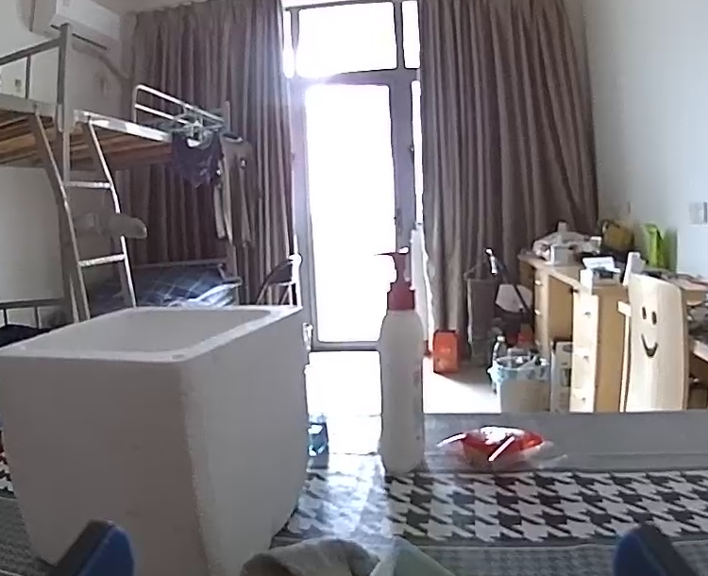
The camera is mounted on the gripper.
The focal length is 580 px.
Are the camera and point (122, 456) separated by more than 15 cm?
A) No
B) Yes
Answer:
B
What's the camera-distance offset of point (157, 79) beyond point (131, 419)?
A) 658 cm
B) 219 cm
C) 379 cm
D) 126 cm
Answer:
C
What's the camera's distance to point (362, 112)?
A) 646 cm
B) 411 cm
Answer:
B
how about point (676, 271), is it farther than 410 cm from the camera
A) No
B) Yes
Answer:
A
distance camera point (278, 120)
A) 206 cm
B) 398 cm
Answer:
B
